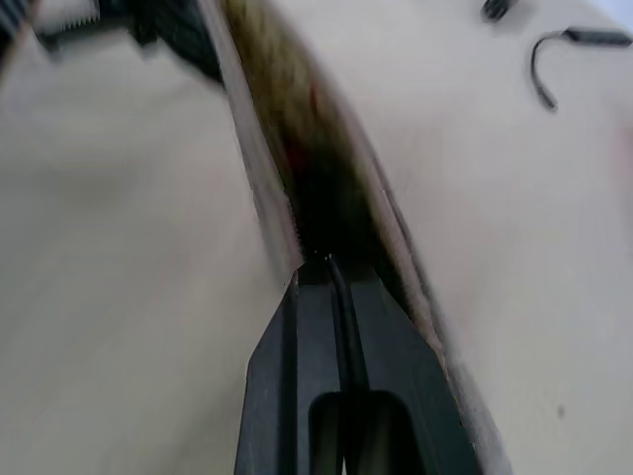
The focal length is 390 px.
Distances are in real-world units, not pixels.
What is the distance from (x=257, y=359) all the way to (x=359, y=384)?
17 millimetres

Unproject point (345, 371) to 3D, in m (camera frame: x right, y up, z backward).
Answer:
(0.005, -0.021, -0.062)

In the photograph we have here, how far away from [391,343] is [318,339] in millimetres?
12

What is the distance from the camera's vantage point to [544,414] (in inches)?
7.77

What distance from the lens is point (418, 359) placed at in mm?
63

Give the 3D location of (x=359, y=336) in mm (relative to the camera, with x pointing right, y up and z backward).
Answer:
(8, -16, -65)

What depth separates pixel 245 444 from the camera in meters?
0.055

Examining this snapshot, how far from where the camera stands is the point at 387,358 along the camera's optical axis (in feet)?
0.204

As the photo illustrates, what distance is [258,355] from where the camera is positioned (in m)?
0.064

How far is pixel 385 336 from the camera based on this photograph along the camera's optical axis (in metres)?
0.065

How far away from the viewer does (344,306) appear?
0.071 meters

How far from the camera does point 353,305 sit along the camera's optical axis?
2.74 inches

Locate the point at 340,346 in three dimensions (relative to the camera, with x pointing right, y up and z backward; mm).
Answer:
(5, -18, -66)

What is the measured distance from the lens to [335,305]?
72 mm
